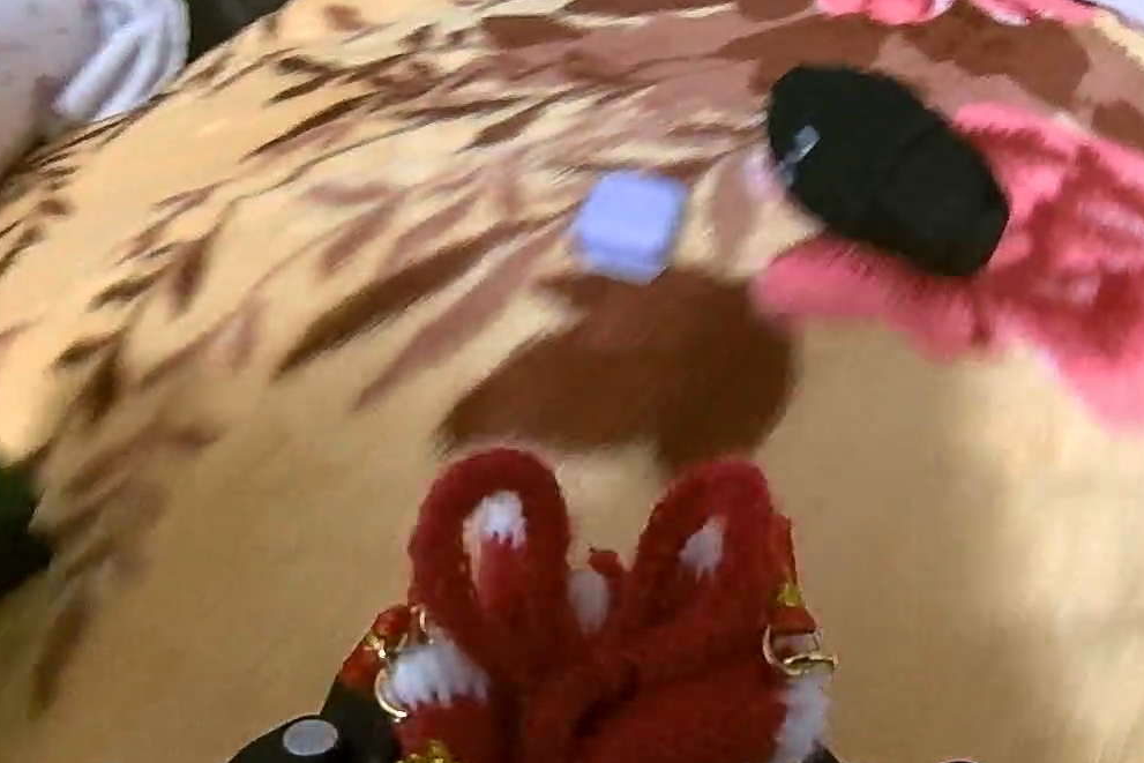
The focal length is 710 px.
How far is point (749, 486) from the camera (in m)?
0.08
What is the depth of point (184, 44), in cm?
50.9
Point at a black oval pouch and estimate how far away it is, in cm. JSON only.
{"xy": [881, 179], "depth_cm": 17.9}
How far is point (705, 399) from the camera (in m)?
0.19
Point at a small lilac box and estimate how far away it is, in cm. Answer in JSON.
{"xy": [629, 231], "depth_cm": 21.8}
